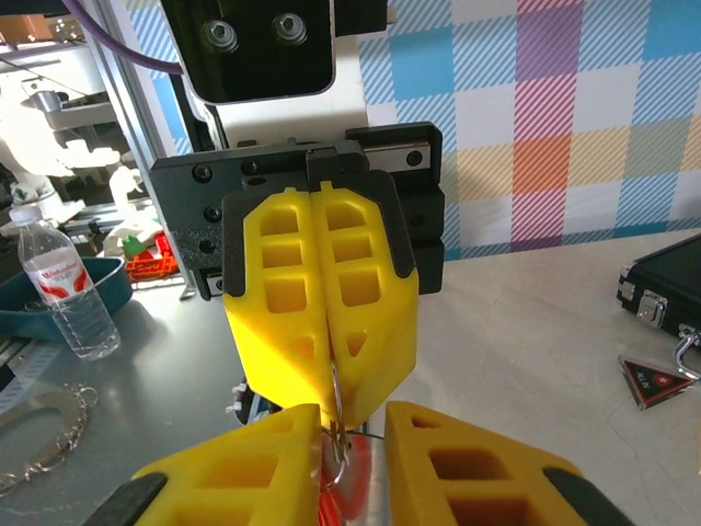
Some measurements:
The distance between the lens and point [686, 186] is 69.6 cm.
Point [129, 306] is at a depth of 74.3 cm.
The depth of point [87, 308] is 59.0 cm.
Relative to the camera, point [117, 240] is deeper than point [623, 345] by 41.3 cm.
